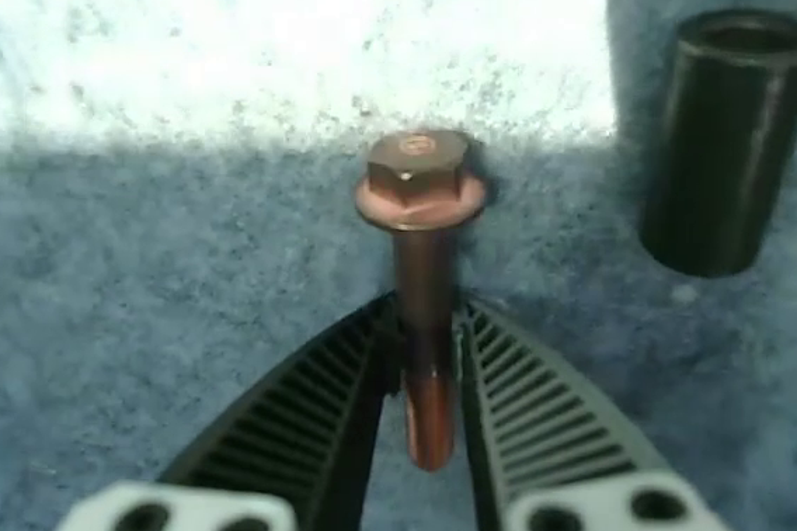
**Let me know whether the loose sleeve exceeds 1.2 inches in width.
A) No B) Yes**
A) No

